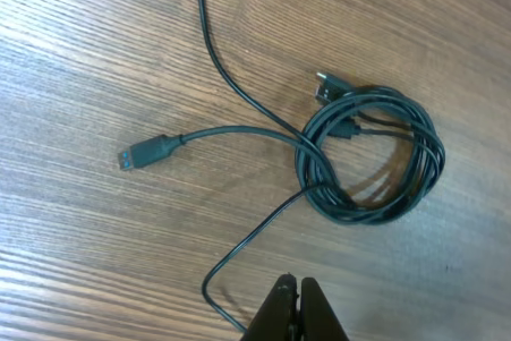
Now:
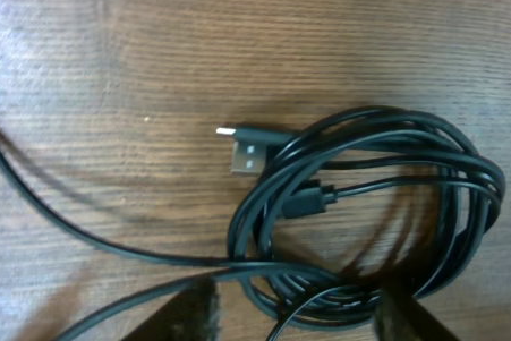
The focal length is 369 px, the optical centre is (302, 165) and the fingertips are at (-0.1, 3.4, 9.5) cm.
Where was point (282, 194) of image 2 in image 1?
[335, 119]
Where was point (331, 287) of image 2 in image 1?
[333, 188]
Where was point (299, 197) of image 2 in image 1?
[342, 125]
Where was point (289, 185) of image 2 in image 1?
[340, 114]
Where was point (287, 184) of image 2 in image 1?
[339, 113]
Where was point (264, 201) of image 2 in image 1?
[326, 118]
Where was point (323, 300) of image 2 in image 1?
[328, 196]
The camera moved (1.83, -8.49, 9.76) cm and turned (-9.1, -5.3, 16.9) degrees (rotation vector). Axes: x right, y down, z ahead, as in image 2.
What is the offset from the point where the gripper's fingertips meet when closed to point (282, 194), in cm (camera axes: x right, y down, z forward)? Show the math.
In image 1: (335, 119)
Lens distortion: small
With the camera's turn undone = (335, 119) rotated by (9.1, 5.3, -16.9) degrees = (347, 44)
Parallax in y = 44 − 194 = -150 px
Pixels from centre = 44 − 165 = -121 px
Depth = (focal length × move down − pixels from centre × move ahead) ÷ parallax = (369 × (-8.49) − (-121) × 9.76) ÷ (-150) = (-3132.81 − (-1180.96)) ÷ (-150) = -1951.85 ÷ (-150) = 13.0 cm
Right of the camera = (x − centre x) × depth ÷ focal length = (282 − 302) × 13.0 ÷ 369 = -0.7 cm
Down from the camera = (y − centre y) × depth ÷ focal length = (194 − 165) × 13.0 ÷ 369 = 1.0 cm
Offset = (right, down, depth) − fingertips = (-0.7, 1.0, 13.0) − (-0.1, 3.4, 9.5) = (-0.6, -2.4, 3.5) cm
Between the fingers? no
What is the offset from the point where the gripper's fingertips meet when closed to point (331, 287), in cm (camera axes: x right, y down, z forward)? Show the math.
In image 1: (333, 188)
Lens distortion: small
With the camera's turn undone = (333, 188) rotated by (9.1, 5.3, -16.9) degrees = (364, 115)
Parallax in y = 115 − 287 = -172 px
Pixels from centre = 115 − 165 = -50 px
Depth = (focal length × move down − pixels from centre × move ahead) ÷ parallax = (369 × (-8.49) − (-50) × 9.76) ÷ (-172) = (-3132.81 − (-488)) ÷ (-172) = -2644.81 ÷ (-172) = 15.4 cm
Right of the camera = (x − centre x) × depth ÷ focal length = (331 − 302) × 15.4 ÷ 369 = 1.2 cm
Down from the camera = (y − centre y) × depth ÷ focal length = (287 − 165) × 15.4 ÷ 369 = 5.1 cm
Offset = (right, down, depth) − fingertips = (1.2, 5.1, 15.4) − (-0.1, 3.4, 9.5) = (1.3, 1.7, 5.9) cm
Between the fingers? no
